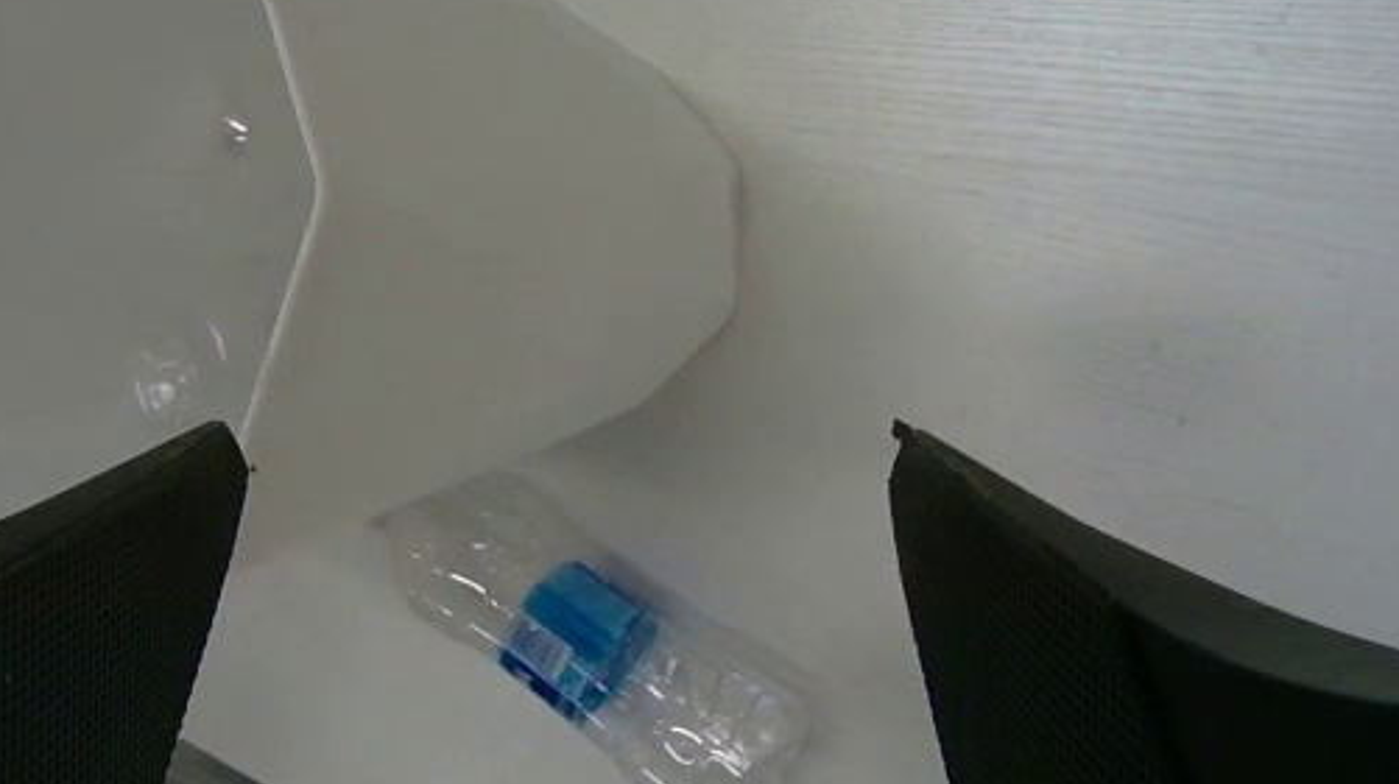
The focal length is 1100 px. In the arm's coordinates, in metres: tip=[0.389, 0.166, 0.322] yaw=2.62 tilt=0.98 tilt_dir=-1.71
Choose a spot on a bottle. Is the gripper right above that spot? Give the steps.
Bottle: at (705, 732)
Going straight down, the gripper lands at: (986, 374)
Offset right in the image ≈ -0.116 m
Offset up in the image ≈ -0.159 m
Image right, in the arm's axes = (cos(yaw), sin(yaw)) = (cos(2.62), sin(2.62)) = (-0.867, 0.498)
Image up, in the arm's axes = (-sin(yaw), cos(yaw)) = (-0.498, -0.867)
Move = offset right × image right + offset up × image up = -0.116 × (-0.867, 0.498) + (-0.159) × (-0.498, -0.867) = (0.180, 0.080) m
New position = tip + move = (0.389, 0.166) + (0.180, 0.080) = (0.569, 0.246) m
Distance to move = √(0.180² + 0.080²) = 0.197 m
Lined up (within 0.02 m)? 0.197 ≥ 0.02, so no
